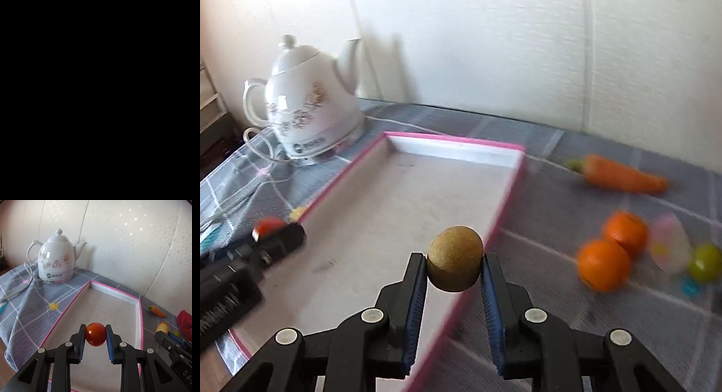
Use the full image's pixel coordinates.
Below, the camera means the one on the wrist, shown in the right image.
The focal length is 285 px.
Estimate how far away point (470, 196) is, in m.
0.286
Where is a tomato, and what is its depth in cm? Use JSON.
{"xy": [266, 226], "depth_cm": 15.5}
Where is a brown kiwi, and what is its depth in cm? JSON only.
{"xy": [454, 264], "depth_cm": 10.7}
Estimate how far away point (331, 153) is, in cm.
40.5
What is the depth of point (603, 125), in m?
0.318
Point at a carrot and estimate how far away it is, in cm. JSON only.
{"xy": [620, 178], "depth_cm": 24.0}
